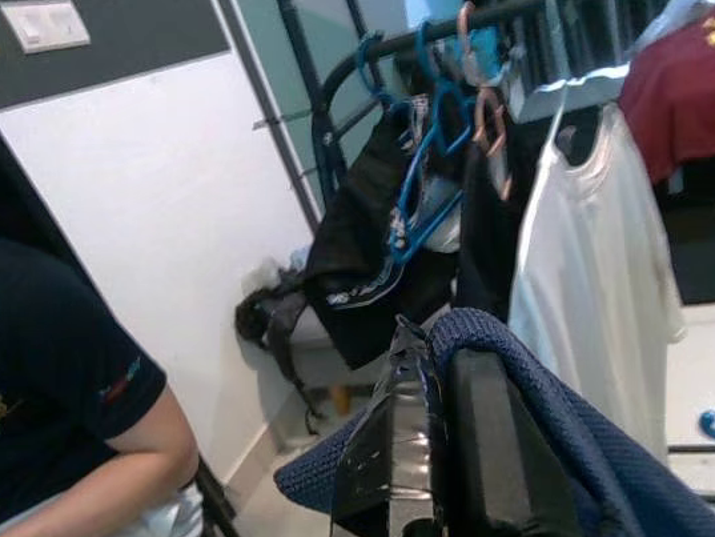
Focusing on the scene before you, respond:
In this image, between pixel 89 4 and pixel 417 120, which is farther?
pixel 89 4

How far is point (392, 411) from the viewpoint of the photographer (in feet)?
0.24

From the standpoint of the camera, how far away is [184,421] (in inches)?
25.58

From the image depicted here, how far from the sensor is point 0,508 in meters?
0.59

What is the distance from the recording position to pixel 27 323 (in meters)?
0.53

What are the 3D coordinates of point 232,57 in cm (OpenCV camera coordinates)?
(-32.9, -55.4, 145.3)

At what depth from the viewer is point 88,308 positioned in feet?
1.86

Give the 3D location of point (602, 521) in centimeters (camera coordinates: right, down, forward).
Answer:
(3.9, 4.1, 8.4)

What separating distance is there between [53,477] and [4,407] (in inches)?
4.19

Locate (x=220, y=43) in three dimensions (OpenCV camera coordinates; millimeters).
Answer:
(-352, -578, 1419)

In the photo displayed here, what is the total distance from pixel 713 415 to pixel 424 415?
1.23 meters

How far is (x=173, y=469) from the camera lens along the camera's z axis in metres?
0.62

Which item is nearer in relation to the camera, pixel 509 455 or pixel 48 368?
pixel 509 455

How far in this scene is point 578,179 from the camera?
0.46 meters

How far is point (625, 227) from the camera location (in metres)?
0.55

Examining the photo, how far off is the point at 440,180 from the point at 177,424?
1.343 feet

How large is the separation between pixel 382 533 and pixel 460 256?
37.7 centimetres

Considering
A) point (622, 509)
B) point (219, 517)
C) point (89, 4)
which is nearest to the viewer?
point (622, 509)

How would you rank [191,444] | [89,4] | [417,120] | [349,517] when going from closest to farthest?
[349,517], [417,120], [191,444], [89,4]

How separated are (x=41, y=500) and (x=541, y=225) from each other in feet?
1.98

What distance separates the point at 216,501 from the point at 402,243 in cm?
57.9

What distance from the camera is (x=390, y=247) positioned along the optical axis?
1.675 feet
